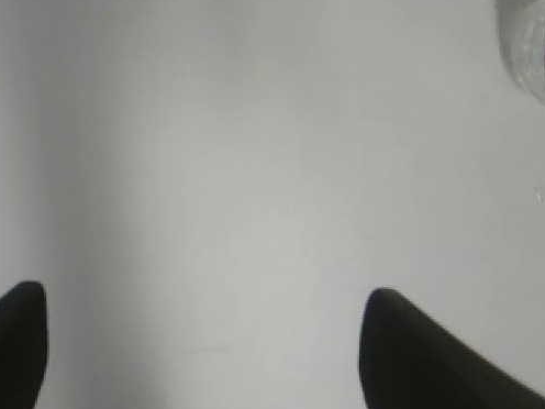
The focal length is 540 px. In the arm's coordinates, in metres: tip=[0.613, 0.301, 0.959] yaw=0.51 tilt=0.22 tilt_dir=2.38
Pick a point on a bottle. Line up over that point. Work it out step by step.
Bottle: at (525, 22)
Spot straight below the gripper: (225, 177)
Offset right in the image ~ 0.148 m
Offset up in the image ~ 0.081 m
Image right, in the arm's axes = (cos(yaw), sin(yaw)) = (cos(0.51), sin(0.51)) = (0.873, 0.488)
Image up, in the arm's axes = (-sin(yaw), cos(yaw)) = (-0.488, 0.873)
Move = offset right * image right + offset up * image up = 0.148 * (0.873, 0.488) + 0.081 * (-0.488, 0.873) = (0.090, 0.143) m
New position = tip + move = (0.613, 0.301) + (0.090, 0.143) = (0.703, 0.444) m
Length of the move = sqrt(0.090**2 + 0.143**2) = 0.169 m
Lined up to begin with (within 0.02 m)? 0.169 >= 0.02, so no
